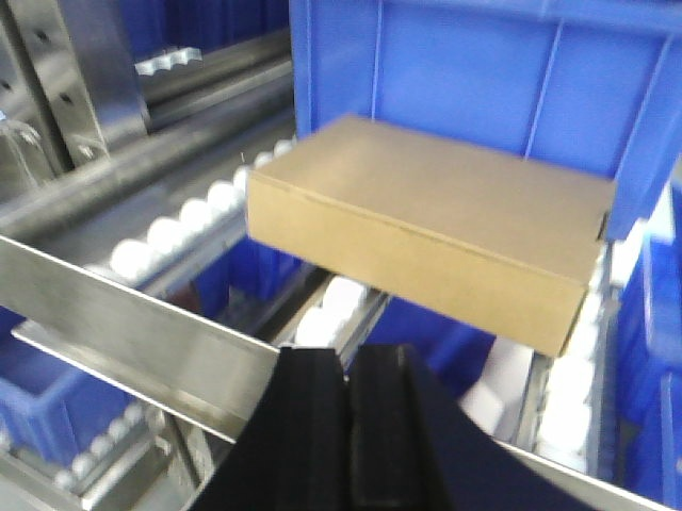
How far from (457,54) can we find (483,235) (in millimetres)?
178

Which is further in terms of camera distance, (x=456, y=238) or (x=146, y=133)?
(x=146, y=133)

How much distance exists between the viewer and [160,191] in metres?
0.493

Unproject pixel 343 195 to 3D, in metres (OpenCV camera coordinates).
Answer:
(0.002, -0.029, 0.356)

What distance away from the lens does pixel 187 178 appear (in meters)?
0.524

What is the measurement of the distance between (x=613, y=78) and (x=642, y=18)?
0.048m

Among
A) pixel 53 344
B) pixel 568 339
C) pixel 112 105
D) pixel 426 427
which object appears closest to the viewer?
pixel 426 427

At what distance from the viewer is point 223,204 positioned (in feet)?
1.483

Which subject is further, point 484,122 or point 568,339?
point 484,122

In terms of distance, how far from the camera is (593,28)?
36.7 cm

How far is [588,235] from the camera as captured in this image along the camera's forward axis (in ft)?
1.076

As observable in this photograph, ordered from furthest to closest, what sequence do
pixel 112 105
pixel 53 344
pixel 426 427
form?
pixel 112 105, pixel 53 344, pixel 426 427

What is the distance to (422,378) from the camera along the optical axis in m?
0.096

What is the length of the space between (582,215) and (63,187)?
0.380 metres

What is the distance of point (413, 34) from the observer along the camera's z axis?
43.2 centimetres

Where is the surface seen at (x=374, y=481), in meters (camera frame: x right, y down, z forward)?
(0.005, 0.035, 0.076)

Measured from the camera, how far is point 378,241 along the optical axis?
0.344 meters

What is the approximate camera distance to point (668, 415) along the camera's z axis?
0.750m

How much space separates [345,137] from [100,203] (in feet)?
0.692

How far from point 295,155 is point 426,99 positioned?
0.133 metres

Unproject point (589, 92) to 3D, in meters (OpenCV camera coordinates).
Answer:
(0.183, -0.107, 0.390)

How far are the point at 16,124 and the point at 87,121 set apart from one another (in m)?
0.081

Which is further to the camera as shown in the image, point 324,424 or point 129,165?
point 129,165
